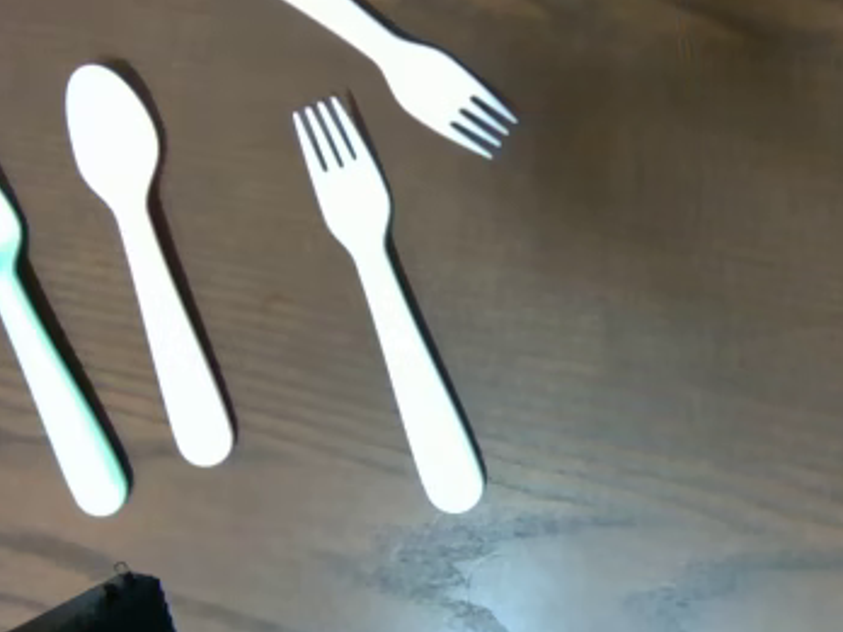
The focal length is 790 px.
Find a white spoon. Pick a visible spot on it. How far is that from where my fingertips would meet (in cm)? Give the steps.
Where the fingertips would meet: pixel (518, 618), depth ≈ 9.5 cm
White spoon: pixel (115, 136), depth ≈ 30.9 cm
Ahead = object depth − fingertip depth = 30.9 − 9.5 = 21.4 cm
Right of the fingertips ≈ -16.2 cm
Down from the fingertips ≈ -11.4 cm
Distance = √(ahead² + right² + down²) = √(21.4² + (-16.2)² + (-11.4)²) = 29.2 cm
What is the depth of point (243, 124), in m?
0.31
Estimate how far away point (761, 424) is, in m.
0.29
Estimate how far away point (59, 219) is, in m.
0.32
